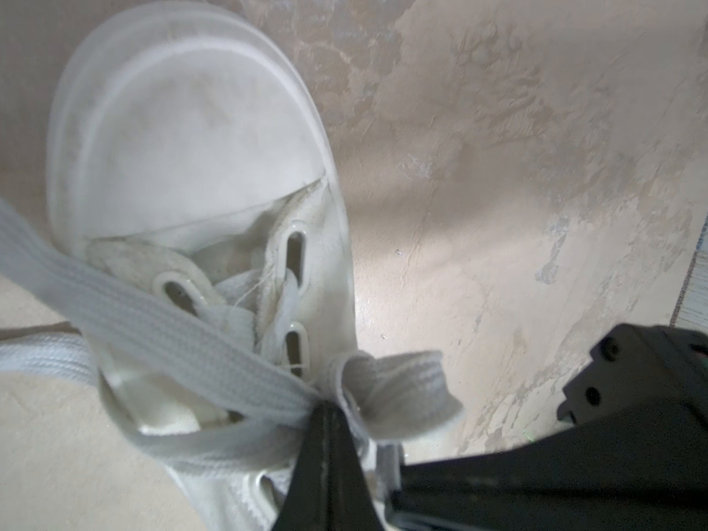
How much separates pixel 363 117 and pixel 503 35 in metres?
0.10

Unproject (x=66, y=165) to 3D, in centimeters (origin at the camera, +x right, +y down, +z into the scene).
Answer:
(-7.0, -2.3, 6.5)

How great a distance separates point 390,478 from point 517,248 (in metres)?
0.20

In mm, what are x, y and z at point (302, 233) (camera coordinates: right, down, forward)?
(-17, -9, 92)

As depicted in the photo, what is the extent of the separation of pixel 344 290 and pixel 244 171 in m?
0.05

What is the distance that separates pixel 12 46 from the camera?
0.08m

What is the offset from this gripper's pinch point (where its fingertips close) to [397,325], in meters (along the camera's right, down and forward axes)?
(0.037, -0.011, 0.107)

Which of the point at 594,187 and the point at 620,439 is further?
the point at 594,187

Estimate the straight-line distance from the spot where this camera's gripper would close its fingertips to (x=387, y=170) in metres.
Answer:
0.12

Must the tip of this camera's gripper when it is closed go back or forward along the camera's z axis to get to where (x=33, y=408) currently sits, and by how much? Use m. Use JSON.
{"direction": "forward", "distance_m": 0.018}

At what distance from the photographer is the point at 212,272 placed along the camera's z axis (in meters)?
0.09

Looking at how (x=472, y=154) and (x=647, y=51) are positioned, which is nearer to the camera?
(x=472, y=154)

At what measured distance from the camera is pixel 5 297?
9.8cm

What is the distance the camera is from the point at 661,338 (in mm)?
108

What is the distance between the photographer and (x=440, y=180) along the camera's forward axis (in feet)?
0.59

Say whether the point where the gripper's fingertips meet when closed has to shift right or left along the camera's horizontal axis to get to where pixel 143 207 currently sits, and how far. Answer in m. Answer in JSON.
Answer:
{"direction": "left", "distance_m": 0.045}

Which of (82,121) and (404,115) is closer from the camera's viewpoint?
(82,121)

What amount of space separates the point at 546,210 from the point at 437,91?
140mm

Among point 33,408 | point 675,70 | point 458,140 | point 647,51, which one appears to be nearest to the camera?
point 33,408

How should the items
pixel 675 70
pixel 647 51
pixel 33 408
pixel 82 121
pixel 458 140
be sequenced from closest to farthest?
pixel 82 121 < pixel 33 408 < pixel 458 140 < pixel 647 51 < pixel 675 70

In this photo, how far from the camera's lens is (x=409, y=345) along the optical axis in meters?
0.21

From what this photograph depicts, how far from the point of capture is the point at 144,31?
0.06 m

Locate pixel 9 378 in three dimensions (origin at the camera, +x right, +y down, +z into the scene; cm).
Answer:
(-13.5, 4.2, 10.6)

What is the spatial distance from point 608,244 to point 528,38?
21.8 centimetres

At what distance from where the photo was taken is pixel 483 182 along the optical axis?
199 millimetres

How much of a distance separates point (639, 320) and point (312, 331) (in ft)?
1.59

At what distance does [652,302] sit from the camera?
1.353ft
